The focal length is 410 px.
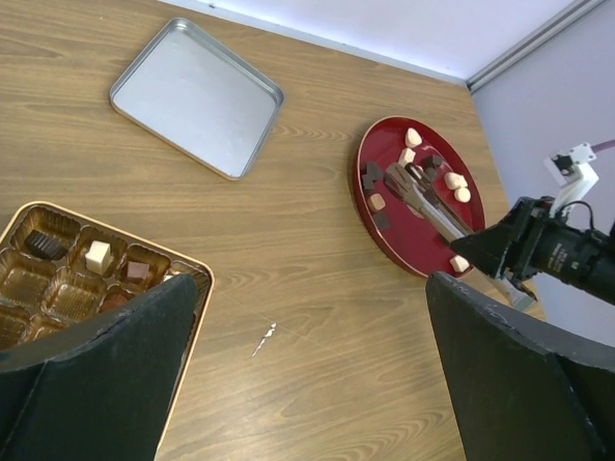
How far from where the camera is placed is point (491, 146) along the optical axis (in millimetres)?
955

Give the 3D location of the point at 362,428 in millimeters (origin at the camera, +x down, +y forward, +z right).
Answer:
(251, 508, 70)

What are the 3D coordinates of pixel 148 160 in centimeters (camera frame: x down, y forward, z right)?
(-8.3, 47.7, -18.6)

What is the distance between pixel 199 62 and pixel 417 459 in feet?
2.023

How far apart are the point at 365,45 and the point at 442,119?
21.9 centimetres

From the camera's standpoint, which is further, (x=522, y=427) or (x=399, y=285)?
(x=399, y=285)

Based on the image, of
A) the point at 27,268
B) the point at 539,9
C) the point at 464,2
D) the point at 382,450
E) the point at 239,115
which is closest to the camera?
the point at 27,268

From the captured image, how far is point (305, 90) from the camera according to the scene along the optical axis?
2.144ft

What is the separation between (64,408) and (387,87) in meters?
0.790

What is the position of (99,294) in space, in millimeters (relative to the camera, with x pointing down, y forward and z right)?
(62, 390, -200)

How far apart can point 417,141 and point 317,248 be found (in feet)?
1.017

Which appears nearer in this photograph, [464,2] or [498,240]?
[498,240]

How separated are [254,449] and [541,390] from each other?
0.425 m

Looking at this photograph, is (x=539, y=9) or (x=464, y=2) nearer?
(x=464, y=2)

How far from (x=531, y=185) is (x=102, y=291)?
0.862m

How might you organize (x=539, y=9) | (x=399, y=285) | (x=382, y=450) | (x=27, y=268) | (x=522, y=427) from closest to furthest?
(x=522, y=427), (x=27, y=268), (x=382, y=450), (x=399, y=285), (x=539, y=9)

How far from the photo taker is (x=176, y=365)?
0.131m

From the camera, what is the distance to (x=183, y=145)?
0.506 metres

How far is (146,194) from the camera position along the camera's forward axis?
0.463 meters

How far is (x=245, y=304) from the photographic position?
18.97 inches

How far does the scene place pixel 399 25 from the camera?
75.5 cm

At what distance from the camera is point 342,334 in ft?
1.770

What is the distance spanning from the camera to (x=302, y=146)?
61.0cm
